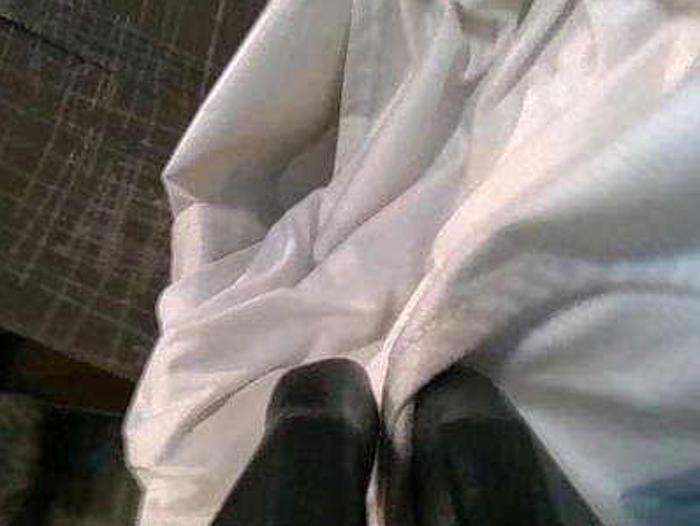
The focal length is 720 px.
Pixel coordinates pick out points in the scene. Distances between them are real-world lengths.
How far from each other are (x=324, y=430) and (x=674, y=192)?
0.05 metres

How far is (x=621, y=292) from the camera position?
86 mm

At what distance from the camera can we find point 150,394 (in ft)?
0.86

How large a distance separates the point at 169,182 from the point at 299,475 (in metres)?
0.24

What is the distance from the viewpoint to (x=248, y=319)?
10.34 inches

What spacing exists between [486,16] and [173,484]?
205mm

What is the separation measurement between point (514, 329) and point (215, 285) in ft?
0.66

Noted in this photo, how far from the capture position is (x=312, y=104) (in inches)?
11.99

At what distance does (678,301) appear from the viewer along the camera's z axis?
0.281ft

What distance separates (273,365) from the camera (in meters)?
0.26

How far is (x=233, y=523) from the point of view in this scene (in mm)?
62

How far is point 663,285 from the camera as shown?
0.09 metres

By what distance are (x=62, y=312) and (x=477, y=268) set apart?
0.42 m

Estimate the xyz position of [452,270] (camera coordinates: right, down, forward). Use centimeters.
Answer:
(1.3, 0.1, 8.8)

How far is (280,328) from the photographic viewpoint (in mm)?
264

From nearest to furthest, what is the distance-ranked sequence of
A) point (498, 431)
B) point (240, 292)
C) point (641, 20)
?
point (498, 431), point (641, 20), point (240, 292)

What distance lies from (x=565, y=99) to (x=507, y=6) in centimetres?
4.7

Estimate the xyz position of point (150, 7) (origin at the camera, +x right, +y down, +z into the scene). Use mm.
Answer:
(-119, -151, 428)

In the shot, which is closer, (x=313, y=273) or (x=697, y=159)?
(x=697, y=159)

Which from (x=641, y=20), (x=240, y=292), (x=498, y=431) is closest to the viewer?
(x=498, y=431)

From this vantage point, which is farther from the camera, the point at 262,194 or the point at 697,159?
the point at 262,194

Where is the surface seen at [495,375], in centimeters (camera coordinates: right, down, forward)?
(1.8, 1.4, 8.8)

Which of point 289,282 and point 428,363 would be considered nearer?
point 428,363
